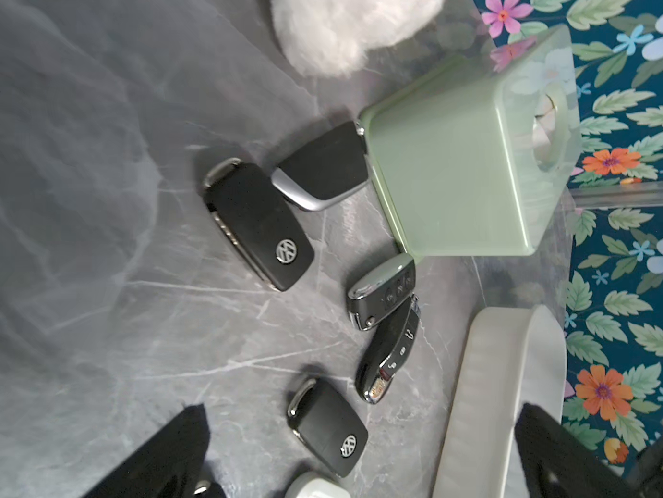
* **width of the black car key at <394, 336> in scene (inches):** 1.2
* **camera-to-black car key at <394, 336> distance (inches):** 9.3
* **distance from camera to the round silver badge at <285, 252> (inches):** 6.7
